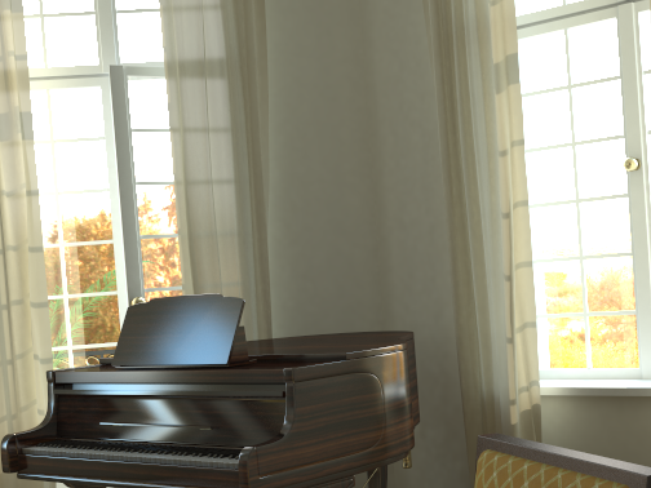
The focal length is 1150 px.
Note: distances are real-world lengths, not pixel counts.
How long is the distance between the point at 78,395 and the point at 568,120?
2.78m

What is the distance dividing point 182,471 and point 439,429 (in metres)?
2.23

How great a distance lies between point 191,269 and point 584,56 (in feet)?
7.46

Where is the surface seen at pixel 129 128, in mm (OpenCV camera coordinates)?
(-1048, -617, 6290)

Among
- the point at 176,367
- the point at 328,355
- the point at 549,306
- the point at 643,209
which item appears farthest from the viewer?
the point at 549,306

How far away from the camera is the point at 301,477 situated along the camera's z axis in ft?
13.1

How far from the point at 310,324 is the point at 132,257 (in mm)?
1021

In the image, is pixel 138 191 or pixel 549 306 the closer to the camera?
pixel 549 306

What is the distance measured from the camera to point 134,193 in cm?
628

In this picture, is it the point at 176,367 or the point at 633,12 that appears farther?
the point at 633,12

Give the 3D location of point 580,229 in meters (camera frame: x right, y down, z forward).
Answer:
(1.30, -0.08, 5.78)

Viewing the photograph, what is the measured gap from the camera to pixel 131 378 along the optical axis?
15.2 feet

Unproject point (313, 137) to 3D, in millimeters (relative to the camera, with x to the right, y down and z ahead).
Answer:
(-64, -576, 6297)

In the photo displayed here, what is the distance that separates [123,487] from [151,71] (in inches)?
108

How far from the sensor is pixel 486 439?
2.43 m

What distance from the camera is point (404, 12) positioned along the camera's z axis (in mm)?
6123

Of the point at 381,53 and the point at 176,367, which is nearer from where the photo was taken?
the point at 176,367

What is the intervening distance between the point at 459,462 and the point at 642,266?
1.41 m

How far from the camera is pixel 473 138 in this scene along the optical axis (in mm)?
5675

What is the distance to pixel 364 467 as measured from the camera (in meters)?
4.28

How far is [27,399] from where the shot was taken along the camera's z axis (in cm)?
609

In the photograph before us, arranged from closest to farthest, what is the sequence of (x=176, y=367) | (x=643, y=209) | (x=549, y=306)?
(x=176, y=367), (x=643, y=209), (x=549, y=306)

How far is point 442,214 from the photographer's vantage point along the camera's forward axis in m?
5.98
